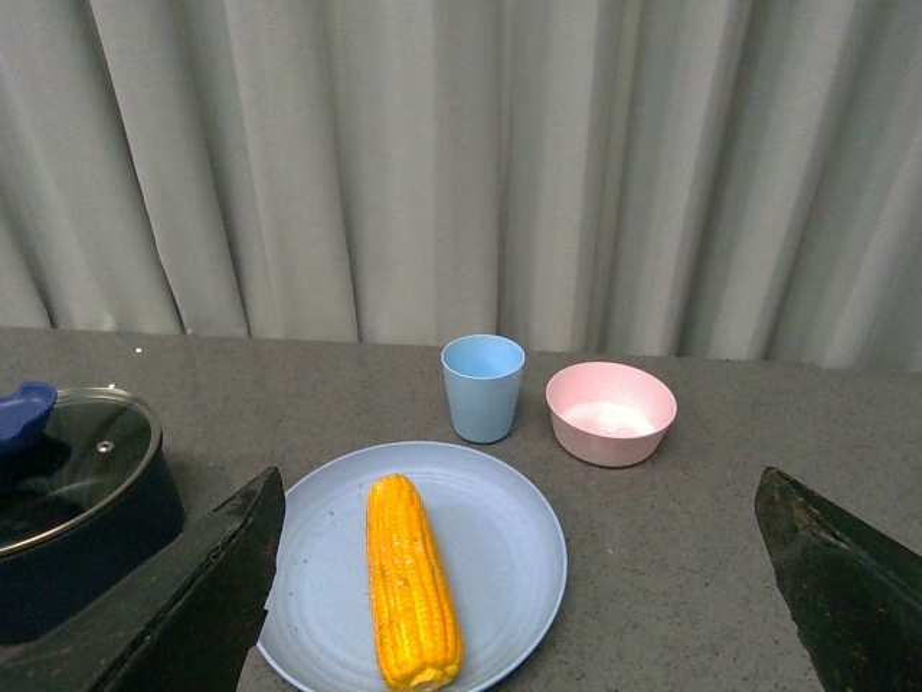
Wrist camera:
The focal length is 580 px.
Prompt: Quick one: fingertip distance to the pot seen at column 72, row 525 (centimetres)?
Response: 36.7cm.

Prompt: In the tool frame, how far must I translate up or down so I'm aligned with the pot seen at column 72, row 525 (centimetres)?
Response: Down by 20.1cm.

